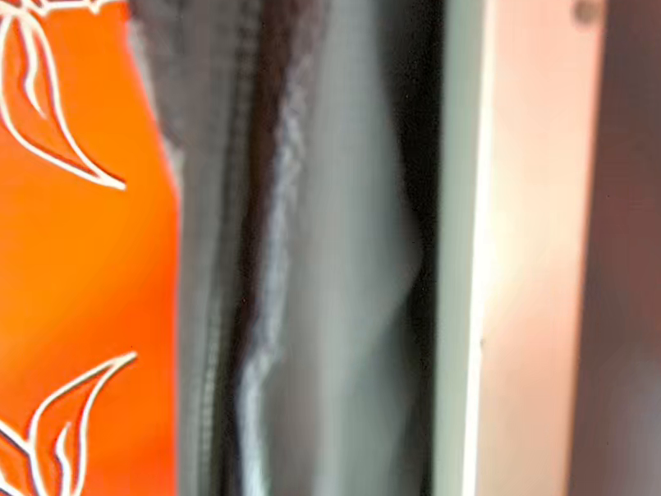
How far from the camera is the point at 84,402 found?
2.153ft

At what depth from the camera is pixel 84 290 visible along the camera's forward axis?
65.0cm

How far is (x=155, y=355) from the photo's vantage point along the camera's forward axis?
67.8cm

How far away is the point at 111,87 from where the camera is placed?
64.7 cm

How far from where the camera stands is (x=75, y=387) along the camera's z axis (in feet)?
2.138

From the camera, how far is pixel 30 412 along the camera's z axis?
639mm

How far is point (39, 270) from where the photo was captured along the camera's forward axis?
2.080ft
